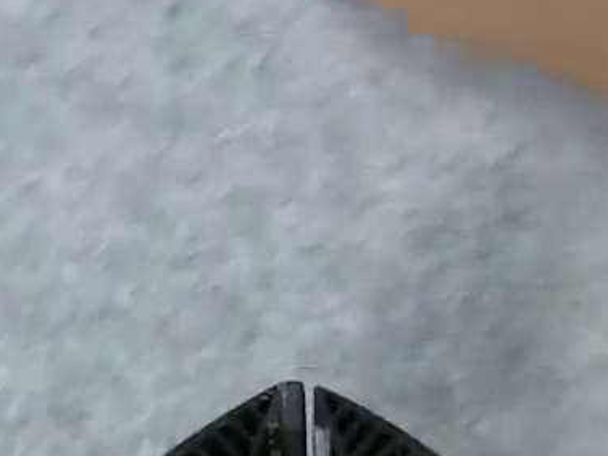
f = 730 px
<question>Where along the depth axis is the surface at (291, 221), counting from the camera (mm)? Just the number.</question>
<answer>232</answer>
<question>Work out how far the surface at (116, 298) is from the camera's viewpoint. I need it in mm. Just the number.</question>
<answer>217</answer>
<question>Need the farther of the surface at (418, 63) and the surface at (15, 376) from the camera.</question>
<answer>surface at (418, 63)</answer>
<question>Estimate the distance that separates the surface at (155, 213) and the surface at (79, 207). I need it in mm. Just the number.</question>
<answer>22</answer>
